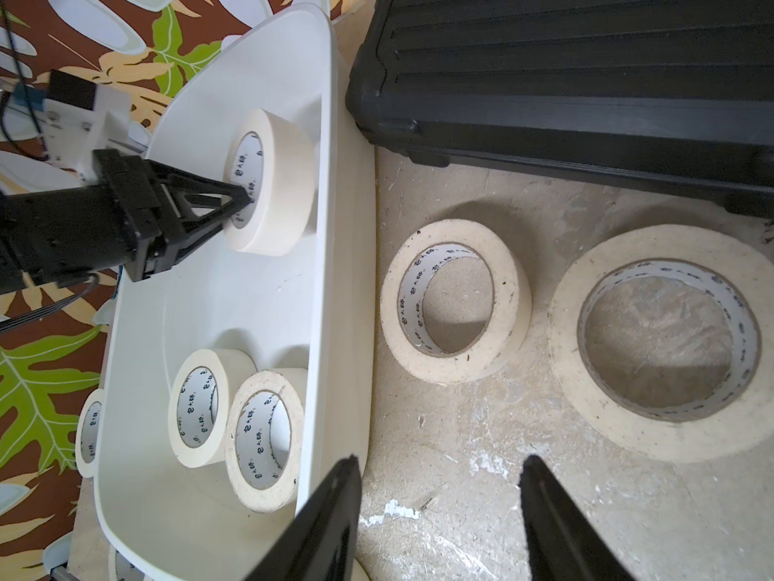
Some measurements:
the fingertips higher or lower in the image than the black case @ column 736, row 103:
Lower
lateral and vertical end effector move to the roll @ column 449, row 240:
0.8 cm right / 0.9 cm up
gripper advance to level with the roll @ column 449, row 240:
17.4 cm
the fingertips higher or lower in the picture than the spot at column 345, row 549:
Higher
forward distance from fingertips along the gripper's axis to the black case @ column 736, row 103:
9.9 cm
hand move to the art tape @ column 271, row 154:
13.9 cm left / 6.1 cm up / 22.6 cm forward
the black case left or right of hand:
Right
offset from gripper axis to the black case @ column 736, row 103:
13.0 cm right / 9.2 cm up
